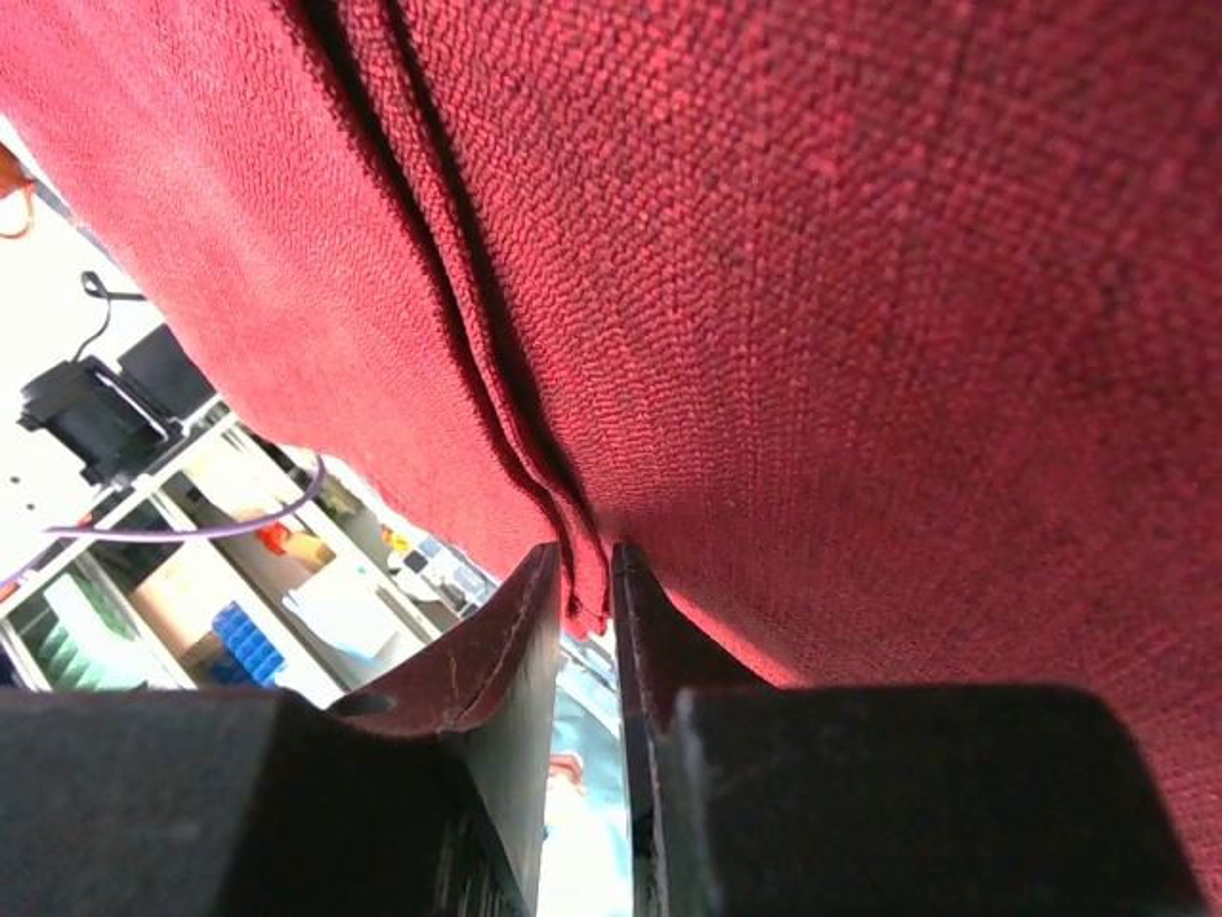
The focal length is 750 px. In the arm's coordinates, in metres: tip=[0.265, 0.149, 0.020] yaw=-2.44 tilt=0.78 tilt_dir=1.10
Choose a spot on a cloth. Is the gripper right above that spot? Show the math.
Cloth: pixel (816, 300)
Where the gripper would land: (591, 555)
Gap right in the image ~ 0.022 m
Gap up in the image ~ 0.099 m
Image right, in the arm's axes = (cos(yaw), sin(yaw)) = (cos(-2.44), sin(-2.44)) = (-0.764, -0.645)
Image up, in the arm's axes = (-sin(yaw), cos(yaw)) = (0.645, -0.764)
Move = gap right * image right + gap up * image up = 0.022 * (-0.764, -0.645) + 0.099 * (0.645, -0.764) = (0.047, -0.090) m
Goal = tip + move = (0.265, 0.149) + (0.047, -0.090) = (0.312, 0.059) m
Length of the move = sqrt(0.047**2 + (-0.090)**2) = 0.102 m
Lined up (within 0.02 m)? 0.102 >= 0.02, so no
